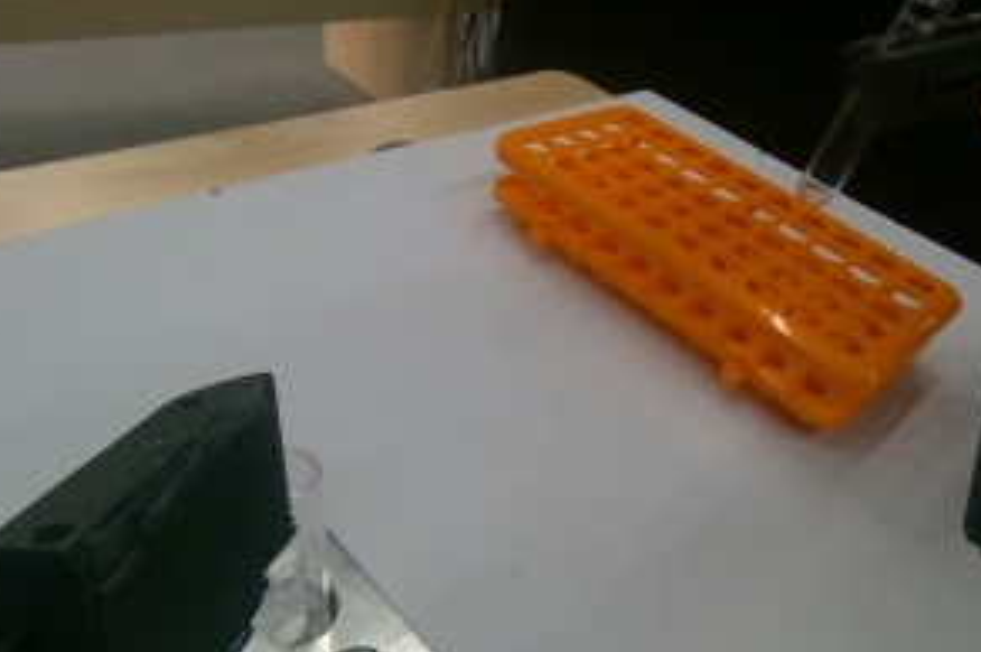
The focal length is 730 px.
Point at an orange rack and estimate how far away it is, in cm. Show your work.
Position in the image: (774, 287)
Endpoints: (499, 138), (901, 369)
Apparent size = √((901 - 499)² + (369 - 138)²) = 464 px
Real size ≈ 24.4 cm
Distance = focal length · real size / apparent size = 730 · 24.4 / 464 = 38.4 cm
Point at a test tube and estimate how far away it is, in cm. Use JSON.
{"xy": [915, 28], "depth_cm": 24.4}
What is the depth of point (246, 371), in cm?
31.2
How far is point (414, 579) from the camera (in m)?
0.255
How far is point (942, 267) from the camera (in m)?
0.502
